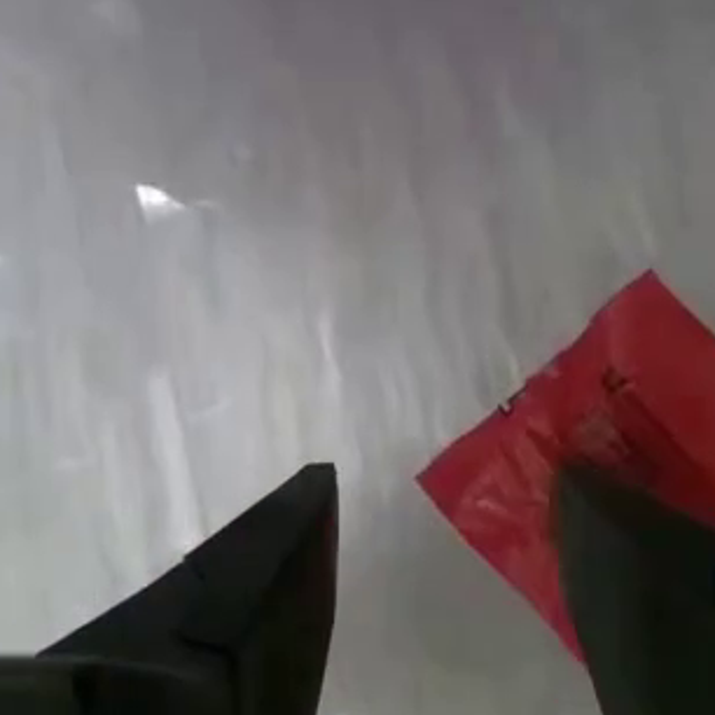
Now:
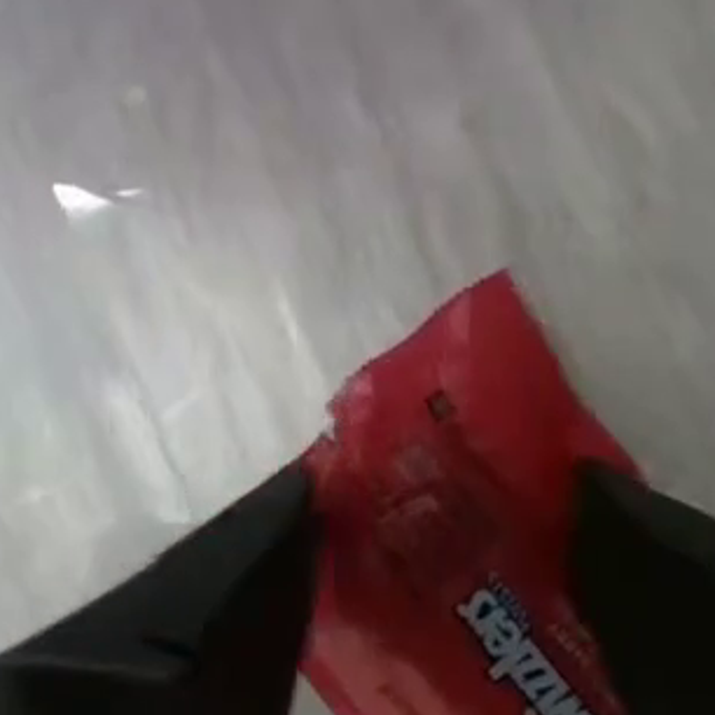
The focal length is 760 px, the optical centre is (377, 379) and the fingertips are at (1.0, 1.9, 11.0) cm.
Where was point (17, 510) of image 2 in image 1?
[51, 475]
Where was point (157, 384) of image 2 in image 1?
[189, 382]
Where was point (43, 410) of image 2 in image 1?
[84, 386]
